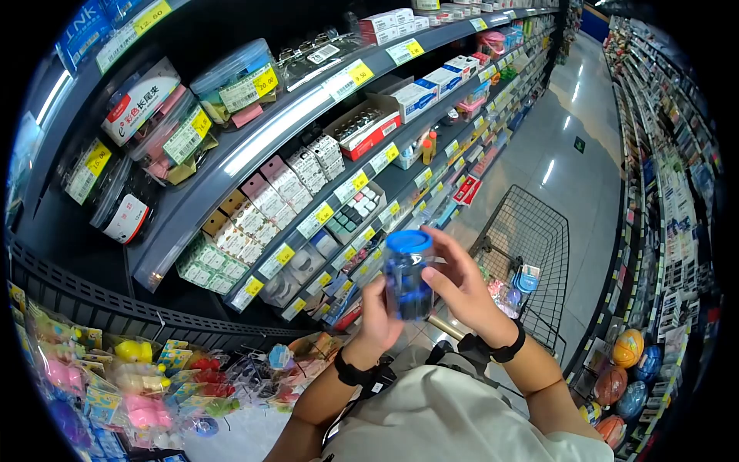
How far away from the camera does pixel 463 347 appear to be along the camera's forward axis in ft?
1.040

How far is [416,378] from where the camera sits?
349 millimetres

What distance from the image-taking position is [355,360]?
327 mm

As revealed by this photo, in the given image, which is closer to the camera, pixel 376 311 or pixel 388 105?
pixel 376 311

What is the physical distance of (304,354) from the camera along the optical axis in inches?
29.17

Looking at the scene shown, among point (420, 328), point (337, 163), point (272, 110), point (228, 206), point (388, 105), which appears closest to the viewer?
point (272, 110)

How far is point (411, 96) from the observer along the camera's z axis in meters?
0.512

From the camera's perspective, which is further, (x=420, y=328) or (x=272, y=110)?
(x=420, y=328)

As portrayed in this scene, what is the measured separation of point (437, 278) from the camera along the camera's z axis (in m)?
0.264

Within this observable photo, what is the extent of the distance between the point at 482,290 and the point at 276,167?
0.406 m

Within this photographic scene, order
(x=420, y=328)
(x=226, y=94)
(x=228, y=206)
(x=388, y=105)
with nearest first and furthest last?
(x=226, y=94) → (x=228, y=206) → (x=388, y=105) → (x=420, y=328)

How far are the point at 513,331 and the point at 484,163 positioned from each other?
4.723 feet

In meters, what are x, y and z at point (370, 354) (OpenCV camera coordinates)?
(0.006, 0.184, 0.327)

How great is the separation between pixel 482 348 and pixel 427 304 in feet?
0.412

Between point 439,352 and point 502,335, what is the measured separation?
224 millimetres

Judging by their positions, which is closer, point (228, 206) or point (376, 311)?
point (376, 311)

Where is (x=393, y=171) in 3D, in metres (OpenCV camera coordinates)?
(0.092, -0.211, 0.796)

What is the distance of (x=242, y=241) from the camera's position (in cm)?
40.7

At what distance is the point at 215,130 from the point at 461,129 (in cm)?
87.1

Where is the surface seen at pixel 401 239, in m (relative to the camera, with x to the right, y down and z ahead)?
(0.044, 0.009, 0.301)

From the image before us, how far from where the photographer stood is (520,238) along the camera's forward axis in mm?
1084

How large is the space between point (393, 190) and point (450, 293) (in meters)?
0.555

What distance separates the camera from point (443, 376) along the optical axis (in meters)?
0.322
